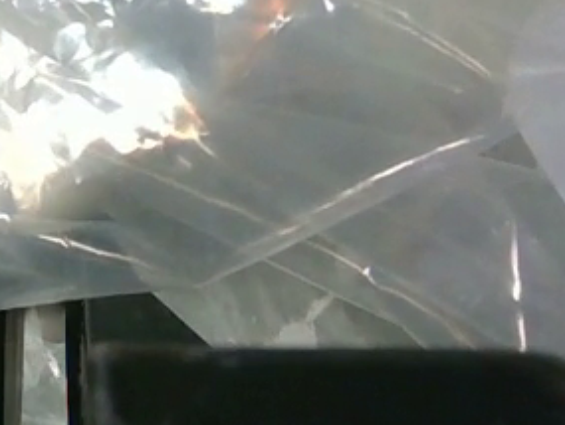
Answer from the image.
The camera is separated from the spot at pixel (462, 310) by 14.7 centimeters.
Between the spot at pixel (466, 263) and the spot at pixel (123, 318), the lens is nearest to the spot at pixel (123, 318).
Out of the spot at pixel (286, 70) and the spot at pixel (480, 22), the one further from the camera is the spot at pixel (286, 70).
The distance separating the spot at pixel (462, 310) and the spot at pixel (286, 70) is roughly 4.7 centimeters.
